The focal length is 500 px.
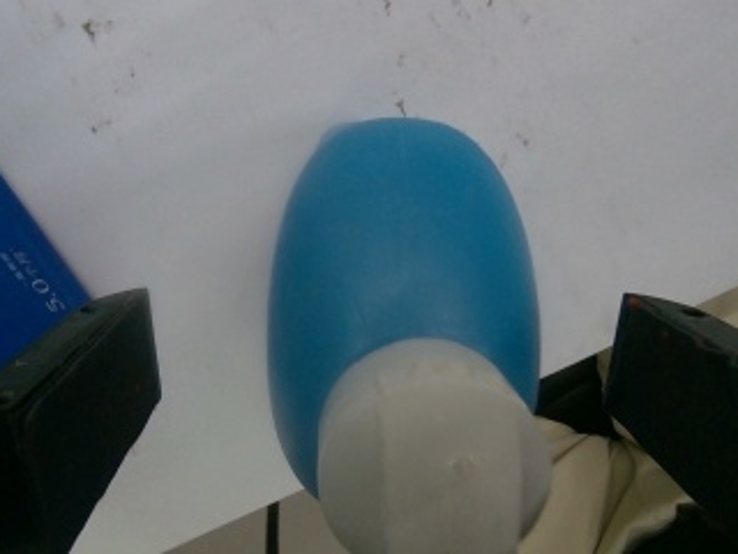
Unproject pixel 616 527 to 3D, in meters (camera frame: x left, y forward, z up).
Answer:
(-0.202, 0.424, -0.205)

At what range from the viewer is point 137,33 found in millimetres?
219

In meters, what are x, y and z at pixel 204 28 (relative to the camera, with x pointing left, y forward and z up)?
(0.075, 0.222, 0.113)

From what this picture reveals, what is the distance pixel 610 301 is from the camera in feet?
0.951

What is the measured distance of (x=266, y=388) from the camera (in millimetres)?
280

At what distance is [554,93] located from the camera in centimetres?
25.2

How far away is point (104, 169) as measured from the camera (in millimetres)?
234

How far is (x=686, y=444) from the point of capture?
0.272ft

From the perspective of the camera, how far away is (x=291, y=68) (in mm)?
232

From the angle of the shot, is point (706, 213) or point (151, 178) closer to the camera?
point (151, 178)

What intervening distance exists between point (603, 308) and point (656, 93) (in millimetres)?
114

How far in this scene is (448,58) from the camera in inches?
9.47

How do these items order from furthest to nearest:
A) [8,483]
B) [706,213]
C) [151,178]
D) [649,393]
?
[706,213], [151,178], [649,393], [8,483]

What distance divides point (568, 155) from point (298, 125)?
0.137m

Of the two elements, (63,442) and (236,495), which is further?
(236,495)

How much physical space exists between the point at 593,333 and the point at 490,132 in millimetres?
131
